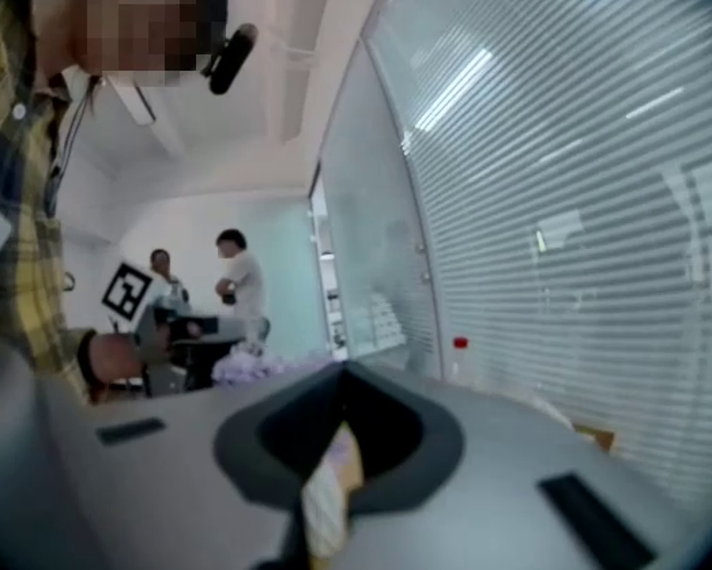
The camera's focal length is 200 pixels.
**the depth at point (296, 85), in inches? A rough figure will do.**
About 66 inches.

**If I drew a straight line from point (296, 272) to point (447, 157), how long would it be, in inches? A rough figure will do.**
About 86 inches.

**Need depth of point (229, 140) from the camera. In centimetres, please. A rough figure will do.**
About 220 centimetres.

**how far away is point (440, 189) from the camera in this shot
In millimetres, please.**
About 524 millimetres.

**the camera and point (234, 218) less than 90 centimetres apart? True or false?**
False.

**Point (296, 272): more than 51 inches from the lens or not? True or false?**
True.

